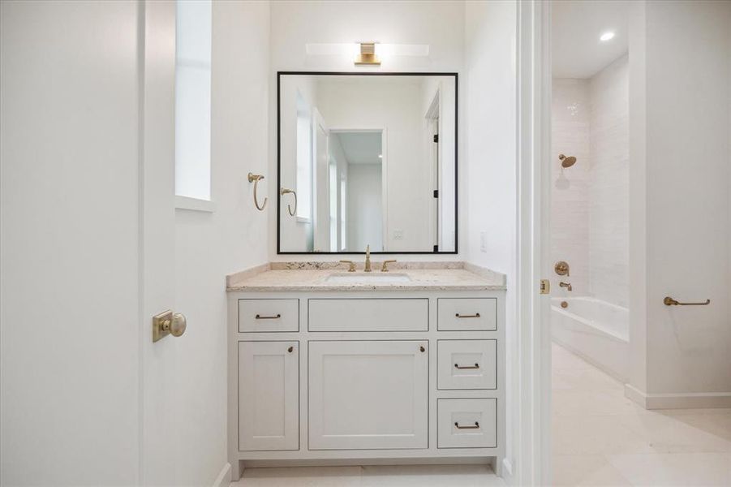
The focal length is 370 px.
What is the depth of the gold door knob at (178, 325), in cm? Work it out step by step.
Edge pixels: (178, 313), (178, 337)
Physical span: about 4.5 cm
Span in the image = 337 - 313 = 24 px
Distance from the camera = focal length * physical span / span in the image = 370 * 4.5 / 24 = 69.4 cm
